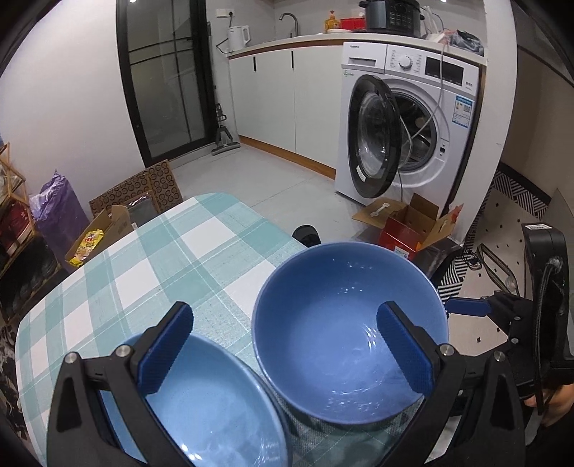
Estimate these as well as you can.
what depth is the point at (259, 126) at
=> 161.0 cm
Find the distance between the point at (186, 78) and the camera.
=> 129.3 cm
How far into the scene is the point at (315, 207), counting from the camera?
=> 115.7 cm
What distance separates the point at (452, 300) from the camera?
=> 18.7 cm
The point at (315, 207) to the point at (454, 236), how far?
=> 74.2 cm
